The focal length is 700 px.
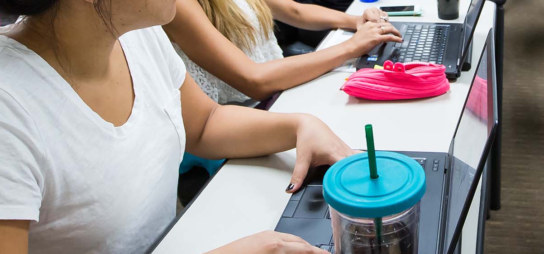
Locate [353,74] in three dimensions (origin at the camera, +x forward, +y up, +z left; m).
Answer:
(1.62, 0.12, -0.19)

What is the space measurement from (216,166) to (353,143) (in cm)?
54

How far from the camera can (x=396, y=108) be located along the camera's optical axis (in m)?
1.46

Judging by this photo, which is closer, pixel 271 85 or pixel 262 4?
pixel 271 85

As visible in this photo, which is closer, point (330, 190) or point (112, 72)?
point (330, 190)

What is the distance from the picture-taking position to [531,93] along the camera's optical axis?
132 inches

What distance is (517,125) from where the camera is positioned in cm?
303

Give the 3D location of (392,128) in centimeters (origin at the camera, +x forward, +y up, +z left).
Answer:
(137, 0, -24)

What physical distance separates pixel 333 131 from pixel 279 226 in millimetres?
362

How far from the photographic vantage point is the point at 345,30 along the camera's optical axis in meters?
2.10

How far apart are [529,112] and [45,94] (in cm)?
263

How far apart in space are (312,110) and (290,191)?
391 millimetres

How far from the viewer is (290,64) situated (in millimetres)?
1688

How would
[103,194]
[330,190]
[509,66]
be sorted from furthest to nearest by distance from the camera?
[509,66], [103,194], [330,190]

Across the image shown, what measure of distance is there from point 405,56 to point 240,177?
0.62 meters

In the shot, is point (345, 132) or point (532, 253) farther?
point (532, 253)

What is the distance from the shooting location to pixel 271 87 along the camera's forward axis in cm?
169

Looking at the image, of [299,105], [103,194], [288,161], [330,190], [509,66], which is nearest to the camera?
[330,190]

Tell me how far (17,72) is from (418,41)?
3.56 feet

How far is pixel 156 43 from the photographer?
1300 millimetres

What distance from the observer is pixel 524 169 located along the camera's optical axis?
105 inches

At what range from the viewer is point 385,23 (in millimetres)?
1803

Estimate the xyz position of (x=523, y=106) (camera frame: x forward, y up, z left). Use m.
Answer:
(3.22, 0.10, -1.22)
